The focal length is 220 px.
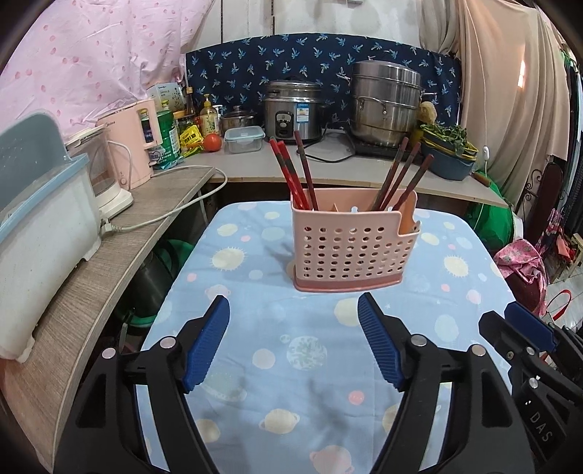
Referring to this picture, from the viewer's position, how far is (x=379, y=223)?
0.864 feet

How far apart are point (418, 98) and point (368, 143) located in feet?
0.89

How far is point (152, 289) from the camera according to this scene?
1.636ft

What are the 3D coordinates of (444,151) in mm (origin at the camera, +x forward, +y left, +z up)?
(584, -510, 286)

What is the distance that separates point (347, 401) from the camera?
206 mm

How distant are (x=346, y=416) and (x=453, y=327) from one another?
8.25 inches

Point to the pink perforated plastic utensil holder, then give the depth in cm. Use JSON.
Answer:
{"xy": [352, 248], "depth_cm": 29.1}

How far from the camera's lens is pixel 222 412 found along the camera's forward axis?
0.638 ft

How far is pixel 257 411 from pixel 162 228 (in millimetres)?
356

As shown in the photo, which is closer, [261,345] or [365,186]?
[261,345]

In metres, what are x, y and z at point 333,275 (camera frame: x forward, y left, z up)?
(0.327, -0.062, -0.057)

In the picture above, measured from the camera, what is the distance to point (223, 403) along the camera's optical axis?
0.671 feet

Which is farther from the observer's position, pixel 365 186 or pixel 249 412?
pixel 365 186

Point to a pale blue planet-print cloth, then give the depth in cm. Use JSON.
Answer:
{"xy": [292, 365], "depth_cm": 24.9}

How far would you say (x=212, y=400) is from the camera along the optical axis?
8.12 inches

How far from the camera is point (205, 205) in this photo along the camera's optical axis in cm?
72.8

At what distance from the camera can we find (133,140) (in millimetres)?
470

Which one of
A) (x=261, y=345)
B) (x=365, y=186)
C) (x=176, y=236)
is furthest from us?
(x=176, y=236)

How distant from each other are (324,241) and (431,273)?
23.4 centimetres
